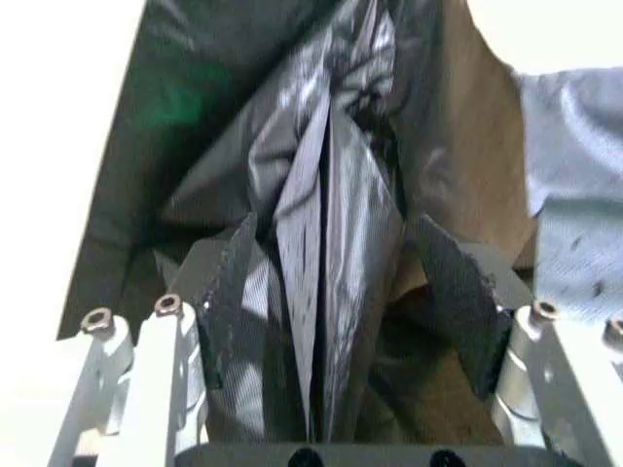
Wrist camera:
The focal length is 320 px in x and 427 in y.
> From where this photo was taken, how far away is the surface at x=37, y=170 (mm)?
230 millimeters.
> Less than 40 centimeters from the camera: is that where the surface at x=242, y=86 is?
Yes.
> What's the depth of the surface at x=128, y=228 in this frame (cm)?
21.2 centimeters.
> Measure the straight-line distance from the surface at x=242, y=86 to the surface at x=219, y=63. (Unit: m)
0.018 meters.
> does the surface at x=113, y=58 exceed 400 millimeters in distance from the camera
No.
